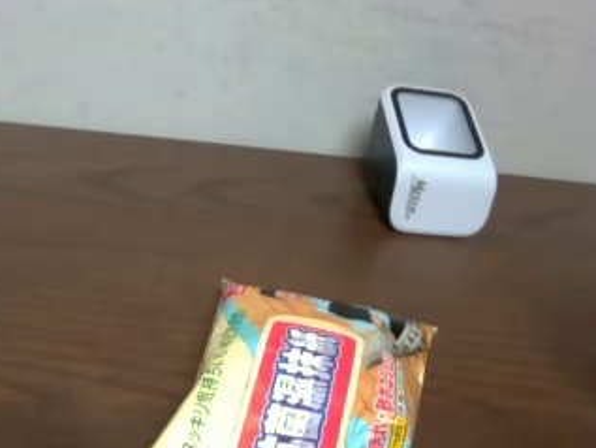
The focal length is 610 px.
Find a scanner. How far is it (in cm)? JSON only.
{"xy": [435, 160], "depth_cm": 46.2}
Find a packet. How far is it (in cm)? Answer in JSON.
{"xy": [286, 435], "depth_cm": 24.5}
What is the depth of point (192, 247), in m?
0.422
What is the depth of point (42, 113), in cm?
52.2
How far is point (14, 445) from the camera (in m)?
0.272
